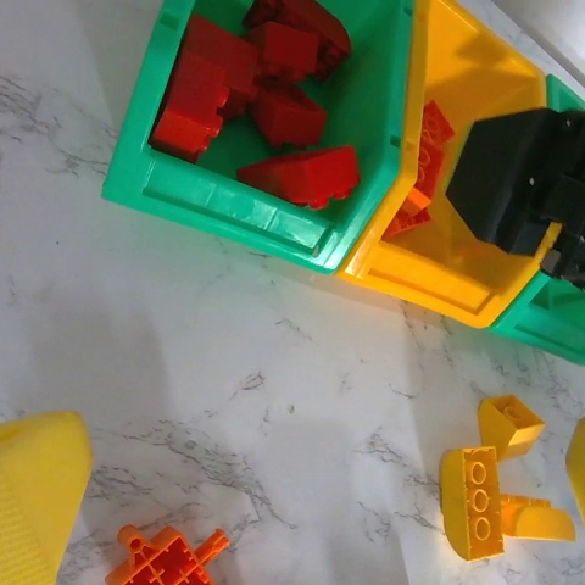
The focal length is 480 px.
**Which way and how far, horizontally and vertically, to line the fingers up with the red lego at (316, 177)? Report lengths in millimetres. No need to be exact.**
Left: 7 millimetres, up: 9 millimetres

**Robot self-check: advance 63 millimetres in gripper direction; still short of the red lego at (316, 177)? Yes or no?**
Yes

**In this picture, the yellow-orange bin at (464, 70) is left of the gripper or right?**
Right

